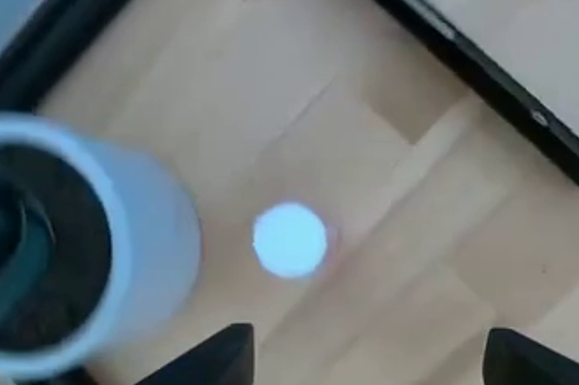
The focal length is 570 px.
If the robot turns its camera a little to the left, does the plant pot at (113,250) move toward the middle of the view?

Yes.

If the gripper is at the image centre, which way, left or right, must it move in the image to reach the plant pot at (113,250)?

Left.

